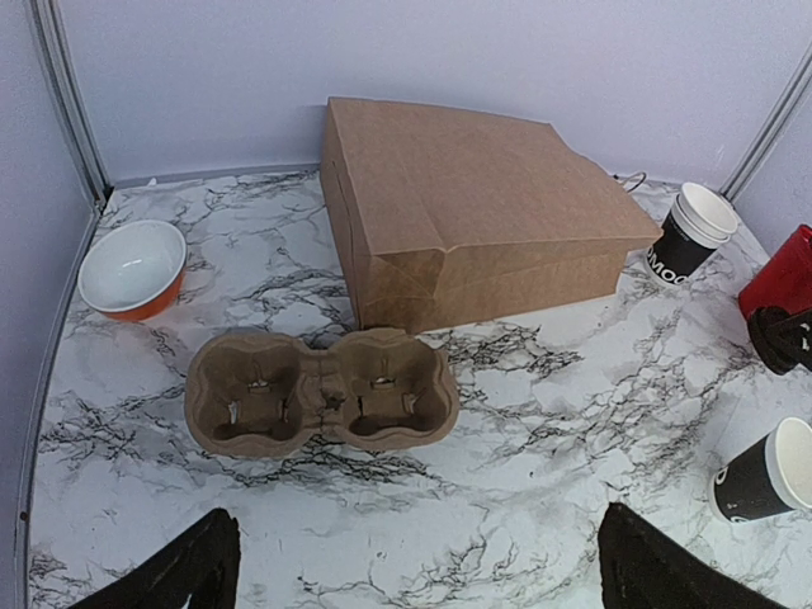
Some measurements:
From the camera's view, which side of the gripper, right or left, is opposite the side the brown pulp cup carrier is on? Answer: Right
Coming at the brown pulp cup carrier from the side nearest the gripper: is that from the right or left in the image? Answer: Right
